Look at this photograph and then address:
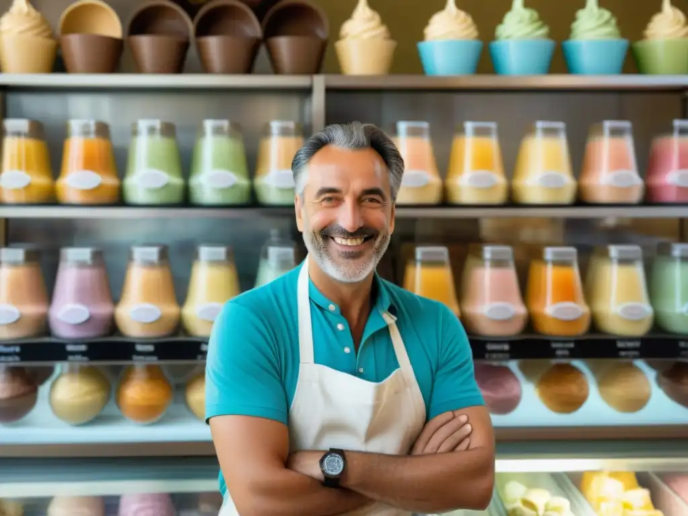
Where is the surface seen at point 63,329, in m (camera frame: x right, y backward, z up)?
(-0.75, -1.85, -0.19)

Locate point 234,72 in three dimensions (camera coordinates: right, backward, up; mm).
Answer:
(-297, -1892, 504)

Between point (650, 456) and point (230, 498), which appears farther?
point (650, 456)

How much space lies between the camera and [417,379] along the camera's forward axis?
1322mm

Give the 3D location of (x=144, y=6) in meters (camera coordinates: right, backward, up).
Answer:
(-0.54, -1.88, 0.68)

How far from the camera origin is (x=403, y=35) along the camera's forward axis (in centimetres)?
226

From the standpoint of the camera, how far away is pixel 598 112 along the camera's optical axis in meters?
2.30

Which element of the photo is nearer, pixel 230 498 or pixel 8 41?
pixel 230 498

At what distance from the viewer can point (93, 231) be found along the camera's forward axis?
2.22 m

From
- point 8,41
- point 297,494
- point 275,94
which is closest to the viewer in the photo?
point 297,494

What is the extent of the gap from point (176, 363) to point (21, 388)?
0.43 metres

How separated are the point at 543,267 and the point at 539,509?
65 centimetres

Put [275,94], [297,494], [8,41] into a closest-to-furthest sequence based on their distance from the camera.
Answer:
[297,494], [8,41], [275,94]

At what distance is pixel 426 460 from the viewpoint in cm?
121

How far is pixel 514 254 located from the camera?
224 centimetres

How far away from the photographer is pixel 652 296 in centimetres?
200

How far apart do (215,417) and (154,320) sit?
741 millimetres

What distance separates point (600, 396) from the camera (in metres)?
2.05

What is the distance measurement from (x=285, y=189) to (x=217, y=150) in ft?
0.69

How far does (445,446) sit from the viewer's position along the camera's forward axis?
49.4 inches

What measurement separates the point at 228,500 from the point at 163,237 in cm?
108

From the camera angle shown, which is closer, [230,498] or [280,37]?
[230,498]

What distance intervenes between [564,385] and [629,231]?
0.63 m
